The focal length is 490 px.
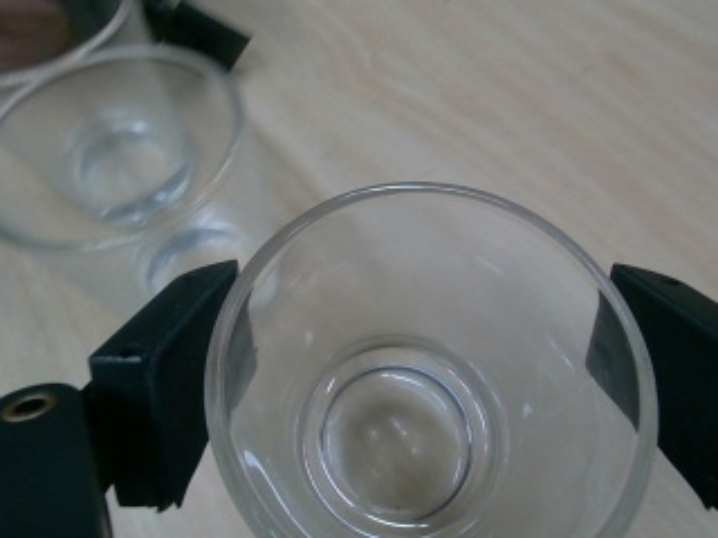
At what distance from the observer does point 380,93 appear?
257mm

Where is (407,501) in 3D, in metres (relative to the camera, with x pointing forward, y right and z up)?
(0.137, 0.014, -0.066)

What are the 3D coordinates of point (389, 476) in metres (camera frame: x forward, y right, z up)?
(0.143, 0.009, -0.061)

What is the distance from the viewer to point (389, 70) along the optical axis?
10.45 inches

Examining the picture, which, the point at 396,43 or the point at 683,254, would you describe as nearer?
the point at 683,254

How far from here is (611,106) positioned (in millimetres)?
244

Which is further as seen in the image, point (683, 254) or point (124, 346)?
point (683, 254)

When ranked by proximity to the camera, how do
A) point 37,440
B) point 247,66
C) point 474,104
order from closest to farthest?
point 37,440
point 474,104
point 247,66

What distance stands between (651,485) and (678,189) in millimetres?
132

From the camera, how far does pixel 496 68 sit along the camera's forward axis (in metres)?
0.26

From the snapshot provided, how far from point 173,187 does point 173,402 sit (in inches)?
6.93

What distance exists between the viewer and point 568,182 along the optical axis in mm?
222

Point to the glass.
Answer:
(431, 370)

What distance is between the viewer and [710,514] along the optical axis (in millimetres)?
154

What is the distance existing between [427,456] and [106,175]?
0.598ft

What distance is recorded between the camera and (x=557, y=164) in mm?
227

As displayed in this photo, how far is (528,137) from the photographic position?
0.24 meters

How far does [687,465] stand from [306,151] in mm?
202
